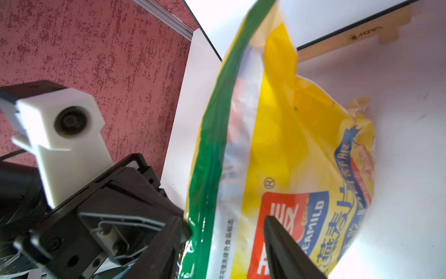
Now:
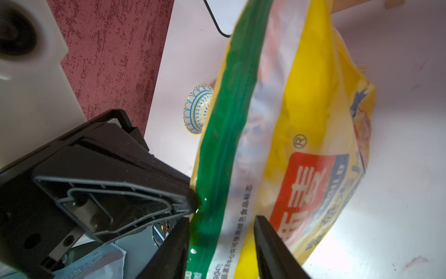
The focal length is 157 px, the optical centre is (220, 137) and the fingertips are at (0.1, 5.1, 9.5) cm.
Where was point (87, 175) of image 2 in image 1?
[112, 211]
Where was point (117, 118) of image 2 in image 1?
[135, 160]
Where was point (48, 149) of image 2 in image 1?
[87, 190]
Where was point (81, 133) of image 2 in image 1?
[109, 177]
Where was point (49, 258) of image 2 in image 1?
[82, 276]
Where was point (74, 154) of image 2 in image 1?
[104, 195]
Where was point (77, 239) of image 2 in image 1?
[102, 262]
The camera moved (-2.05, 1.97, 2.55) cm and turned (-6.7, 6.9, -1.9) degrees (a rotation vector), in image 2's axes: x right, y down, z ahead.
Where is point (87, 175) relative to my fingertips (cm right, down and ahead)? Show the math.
In image 1: (112, 211)
Lens distortion: small, but non-square pixels can throw off triangulation
Depth by eye: about 8.1 cm
Right of the camera = (x - centre x) * depth / focal length = (87 - 220) * 8.1 / 157 = -6.9 cm
Down from the camera = (y - centre y) * depth / focal length = (175 - 137) * 8.1 / 157 = 2.0 cm
Offset = (right, down, depth) - fingertips = (-6.9, 2.0, 8.1) - (0.1, 5.1, 9.5) = (-7.0, -3.1, -1.4) cm
Between the fingers? no
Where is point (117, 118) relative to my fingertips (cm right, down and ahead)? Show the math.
In image 1: (135, 160)
Lens distortion: small, but non-square pixels can throw off triangulation
Depth by eye: about 14.2 cm
Right of the camera = (x - centre x) * depth / focal length = (117 - 220) * 14.2 / 157 = -9.3 cm
Down from the camera = (y - centre y) * depth / focal length = (118 - 137) * 14.2 / 157 = -1.7 cm
Offset = (right, down, depth) - fingertips = (-9.3, -1.7, 14.2) - (0.1, 5.1, 9.5) = (-9.4, -6.8, 4.7) cm
Between the fingers? no
